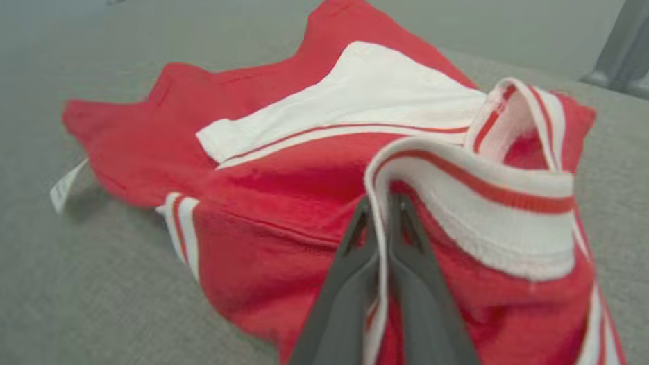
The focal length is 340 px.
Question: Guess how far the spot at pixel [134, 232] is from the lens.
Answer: 17.4 cm

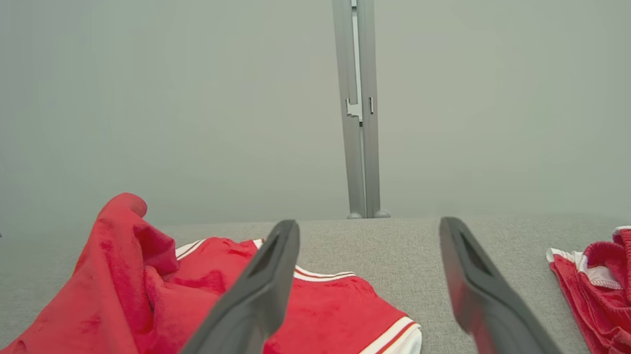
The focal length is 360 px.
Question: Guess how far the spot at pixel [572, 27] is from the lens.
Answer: 63.5 cm

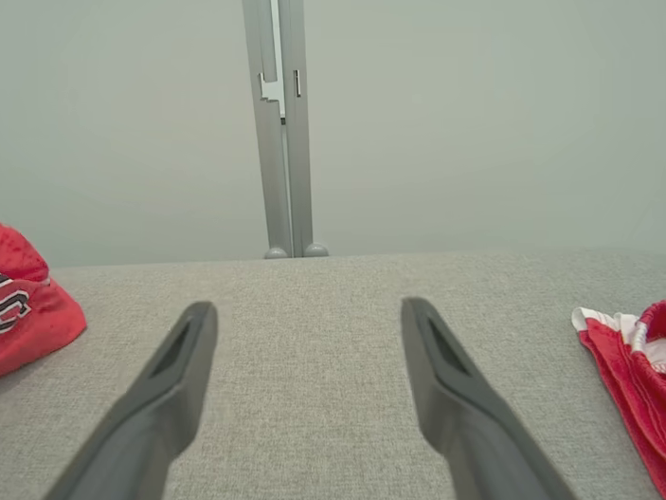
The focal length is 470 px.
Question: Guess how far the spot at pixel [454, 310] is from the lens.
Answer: 34.9 cm

